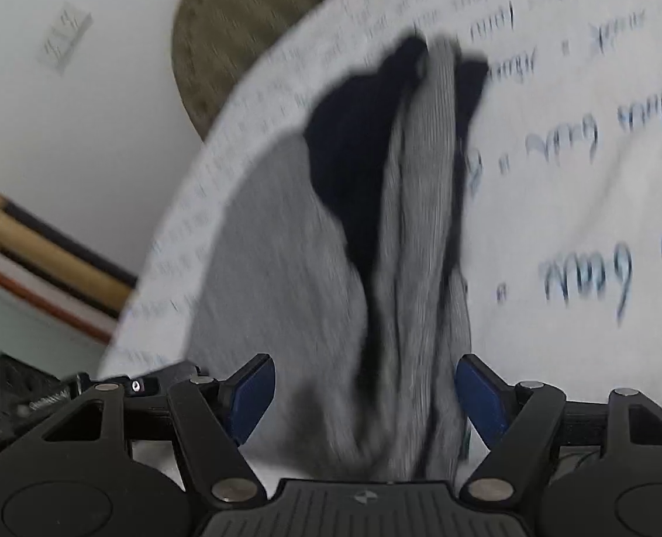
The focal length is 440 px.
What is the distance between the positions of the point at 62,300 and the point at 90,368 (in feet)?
0.77

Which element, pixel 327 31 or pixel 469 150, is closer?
pixel 469 150

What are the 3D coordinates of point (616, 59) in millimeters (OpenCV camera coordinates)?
(131, -98, 153)

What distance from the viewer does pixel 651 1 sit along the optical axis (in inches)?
5.70

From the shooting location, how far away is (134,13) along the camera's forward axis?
2.860 ft

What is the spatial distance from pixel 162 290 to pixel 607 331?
0.53 metres

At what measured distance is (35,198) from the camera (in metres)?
1.01

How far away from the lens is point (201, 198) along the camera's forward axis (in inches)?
24.26

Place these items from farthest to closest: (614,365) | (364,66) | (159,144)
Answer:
(159,144) > (364,66) > (614,365)

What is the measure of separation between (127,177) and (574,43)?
1121mm

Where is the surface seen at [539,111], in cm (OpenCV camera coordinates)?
(9.8, -7.5, 18.1)

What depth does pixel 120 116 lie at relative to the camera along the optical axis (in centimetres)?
98.9

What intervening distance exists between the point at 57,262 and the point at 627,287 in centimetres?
112.6

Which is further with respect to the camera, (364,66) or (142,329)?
(142,329)

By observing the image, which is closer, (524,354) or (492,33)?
(524,354)

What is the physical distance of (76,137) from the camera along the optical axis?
981 mm

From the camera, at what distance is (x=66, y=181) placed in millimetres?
1023

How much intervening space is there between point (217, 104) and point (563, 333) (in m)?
1.04

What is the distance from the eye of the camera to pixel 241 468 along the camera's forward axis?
0.06 meters

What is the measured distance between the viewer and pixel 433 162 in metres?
0.19

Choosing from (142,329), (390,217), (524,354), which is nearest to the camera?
(524,354)

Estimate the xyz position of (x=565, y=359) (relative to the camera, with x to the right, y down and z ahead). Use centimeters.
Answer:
(7.4, 2.9, 12.2)

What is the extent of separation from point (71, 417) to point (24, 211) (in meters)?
1.12
